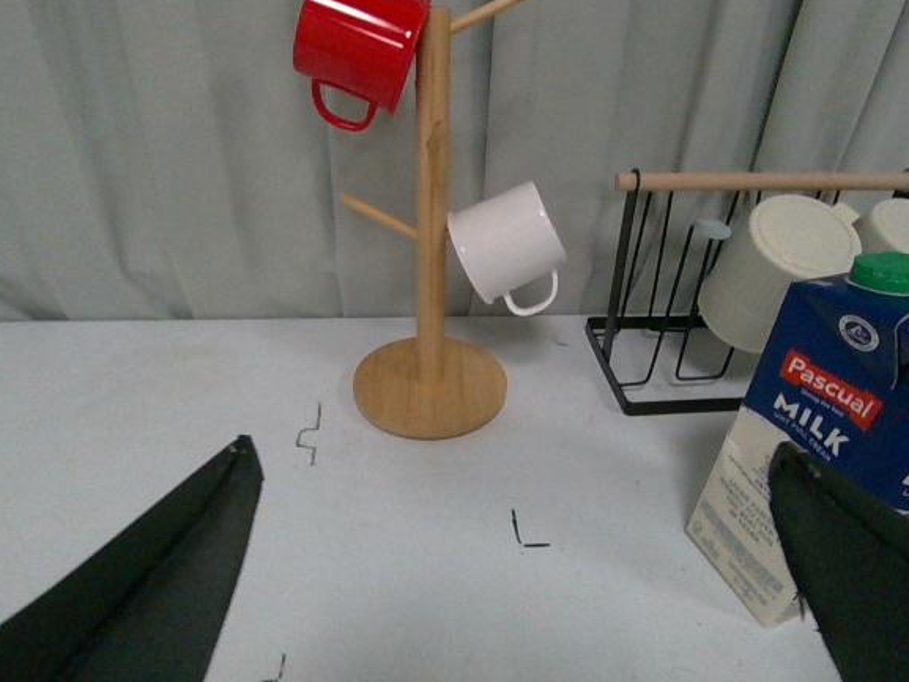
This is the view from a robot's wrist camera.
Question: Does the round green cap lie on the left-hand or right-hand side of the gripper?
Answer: right

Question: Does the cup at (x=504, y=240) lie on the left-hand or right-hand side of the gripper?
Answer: right

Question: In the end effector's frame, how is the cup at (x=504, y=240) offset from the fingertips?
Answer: 3.2 cm right, then 9.9 cm down, then 31.3 cm forward

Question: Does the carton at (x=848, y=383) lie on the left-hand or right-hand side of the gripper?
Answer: right

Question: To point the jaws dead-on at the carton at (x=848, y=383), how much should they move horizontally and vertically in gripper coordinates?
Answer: 17.2 cm right, then 9.7 cm down

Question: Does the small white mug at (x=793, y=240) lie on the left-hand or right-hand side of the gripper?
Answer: right

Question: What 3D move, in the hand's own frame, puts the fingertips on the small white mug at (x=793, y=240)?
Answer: 22.2 cm right, then 9.5 cm down, then 30.5 cm forward

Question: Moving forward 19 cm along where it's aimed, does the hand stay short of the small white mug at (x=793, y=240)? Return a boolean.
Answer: true

